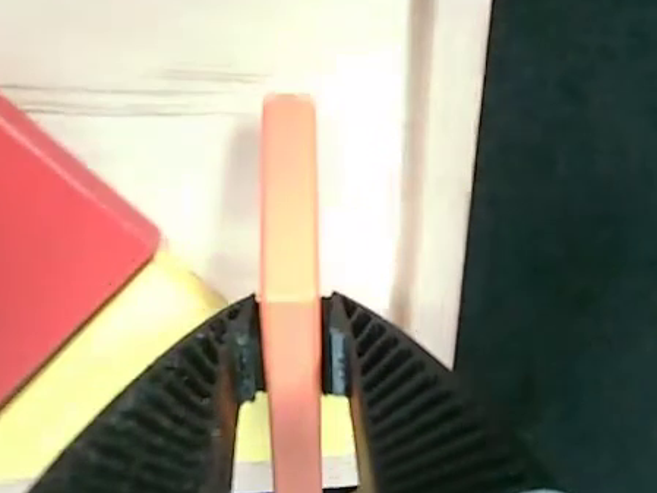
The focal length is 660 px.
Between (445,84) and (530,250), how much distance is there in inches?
1.73

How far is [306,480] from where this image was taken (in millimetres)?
134

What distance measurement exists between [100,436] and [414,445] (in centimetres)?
4.3

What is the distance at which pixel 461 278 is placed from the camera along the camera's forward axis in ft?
0.498

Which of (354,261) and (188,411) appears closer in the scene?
(188,411)

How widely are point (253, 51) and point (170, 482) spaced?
3.14 inches

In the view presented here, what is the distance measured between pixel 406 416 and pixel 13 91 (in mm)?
92

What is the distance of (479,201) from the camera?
143 millimetres

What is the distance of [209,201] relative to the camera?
0.138 m

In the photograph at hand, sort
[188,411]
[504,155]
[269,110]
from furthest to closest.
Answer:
[504,155]
[269,110]
[188,411]

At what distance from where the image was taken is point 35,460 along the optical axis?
0.491ft

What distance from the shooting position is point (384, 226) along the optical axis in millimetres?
145

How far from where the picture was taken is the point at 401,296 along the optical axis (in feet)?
0.499

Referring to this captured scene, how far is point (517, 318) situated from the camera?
157 mm

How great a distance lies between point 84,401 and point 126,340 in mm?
17

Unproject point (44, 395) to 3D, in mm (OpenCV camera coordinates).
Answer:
(-61, 32, 144)

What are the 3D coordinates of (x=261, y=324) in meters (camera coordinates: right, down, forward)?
(-0.012, 0.014, 0.118)

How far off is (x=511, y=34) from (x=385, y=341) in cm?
6.6

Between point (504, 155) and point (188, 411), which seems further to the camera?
point (504, 155)

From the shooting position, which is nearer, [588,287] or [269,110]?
[269,110]

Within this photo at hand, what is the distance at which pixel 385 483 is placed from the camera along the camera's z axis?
0.284ft

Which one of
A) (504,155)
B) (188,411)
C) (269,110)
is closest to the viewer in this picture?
(188,411)

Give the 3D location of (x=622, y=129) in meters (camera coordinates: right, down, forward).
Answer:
(0.063, -0.025, 0.141)
